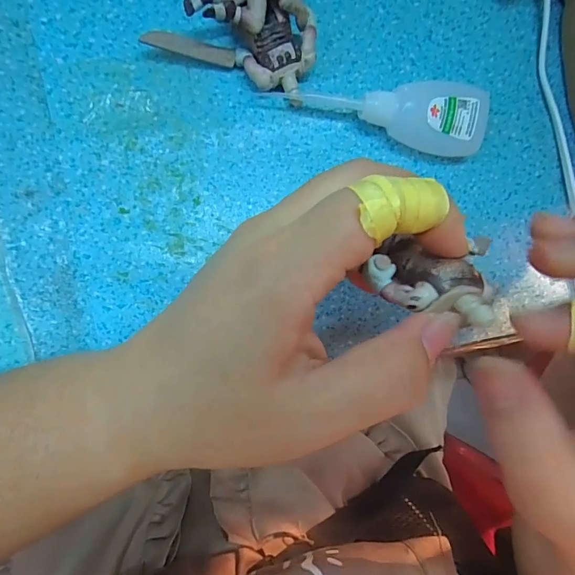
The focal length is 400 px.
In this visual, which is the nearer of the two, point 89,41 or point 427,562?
point 89,41

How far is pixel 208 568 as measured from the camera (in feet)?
0.902

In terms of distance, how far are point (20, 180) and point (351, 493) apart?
1.069ft

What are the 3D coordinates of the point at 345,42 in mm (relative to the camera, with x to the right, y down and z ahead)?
(32, -133, 217)

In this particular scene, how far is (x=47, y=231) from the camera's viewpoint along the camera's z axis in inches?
7.56

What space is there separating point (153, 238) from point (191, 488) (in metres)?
0.247

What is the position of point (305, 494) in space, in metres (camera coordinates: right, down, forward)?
(0.014, 0.166, 0.319)

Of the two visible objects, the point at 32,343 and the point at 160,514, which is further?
the point at 160,514

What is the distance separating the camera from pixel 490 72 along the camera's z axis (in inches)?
9.06

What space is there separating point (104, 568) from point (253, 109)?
12.33 inches

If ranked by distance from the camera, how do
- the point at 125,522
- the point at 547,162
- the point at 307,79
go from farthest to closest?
the point at 125,522 → the point at 547,162 → the point at 307,79

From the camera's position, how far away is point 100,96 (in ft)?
0.646

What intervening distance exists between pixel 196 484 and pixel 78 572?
0.322ft

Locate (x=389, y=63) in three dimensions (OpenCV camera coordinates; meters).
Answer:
(0.056, -0.124, 0.221)

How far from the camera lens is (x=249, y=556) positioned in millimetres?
279

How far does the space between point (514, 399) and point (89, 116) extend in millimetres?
217

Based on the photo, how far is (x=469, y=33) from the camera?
0.750ft

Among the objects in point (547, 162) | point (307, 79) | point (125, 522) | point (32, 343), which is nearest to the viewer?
point (32, 343)

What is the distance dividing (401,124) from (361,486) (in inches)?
11.65

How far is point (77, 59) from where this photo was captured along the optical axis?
0.641ft

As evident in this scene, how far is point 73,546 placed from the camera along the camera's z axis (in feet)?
0.977

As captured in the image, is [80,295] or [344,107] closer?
[80,295]

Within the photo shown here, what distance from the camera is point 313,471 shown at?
331 millimetres
